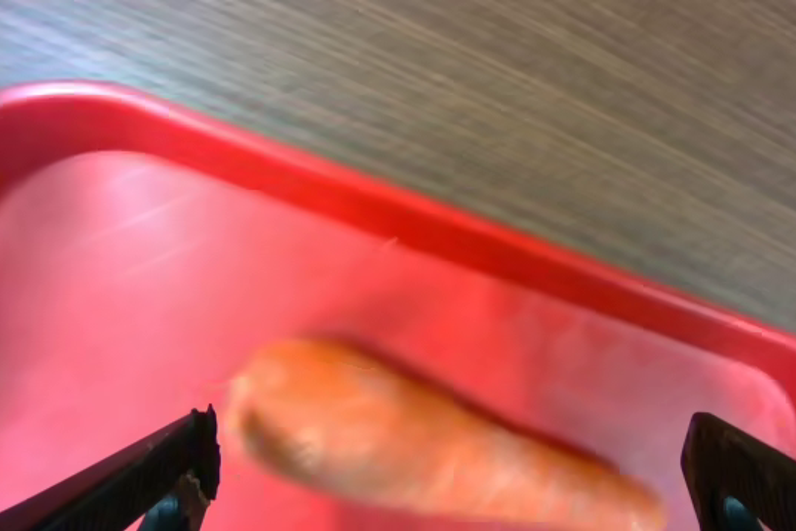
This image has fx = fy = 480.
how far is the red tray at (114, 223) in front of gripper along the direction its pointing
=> 5.5 centimetres
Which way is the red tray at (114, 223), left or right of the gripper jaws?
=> left
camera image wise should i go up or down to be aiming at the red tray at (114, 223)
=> up
